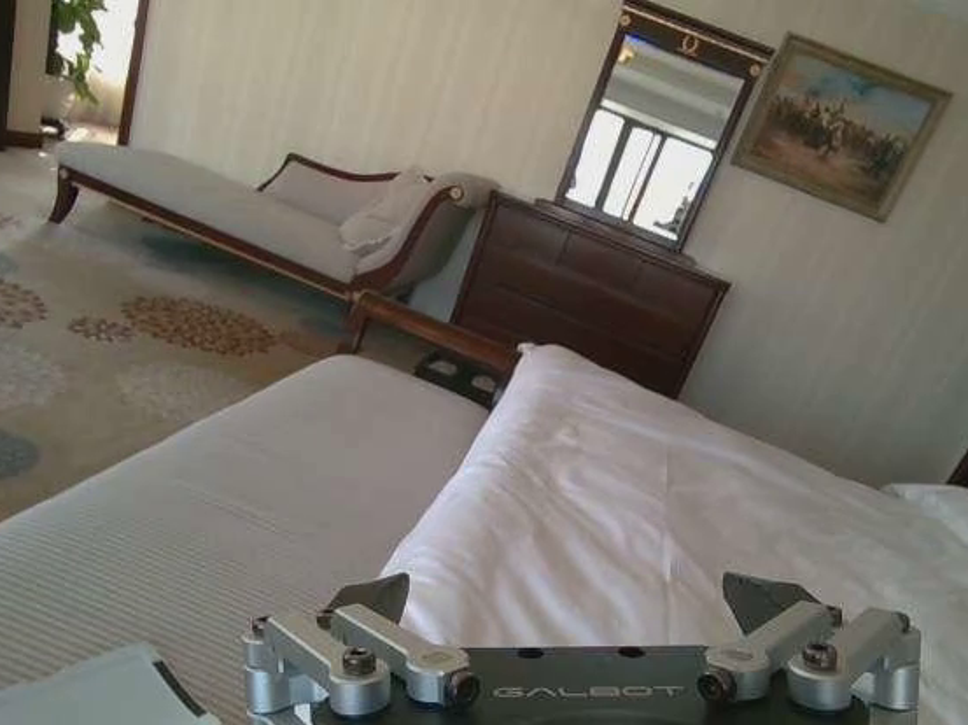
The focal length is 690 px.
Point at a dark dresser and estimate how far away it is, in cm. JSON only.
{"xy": [552, 279], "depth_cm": 320.8}
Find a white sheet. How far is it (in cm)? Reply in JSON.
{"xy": [594, 515], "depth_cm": 101.8}
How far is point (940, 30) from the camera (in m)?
3.100
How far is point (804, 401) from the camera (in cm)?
367.5
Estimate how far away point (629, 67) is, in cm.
329.4
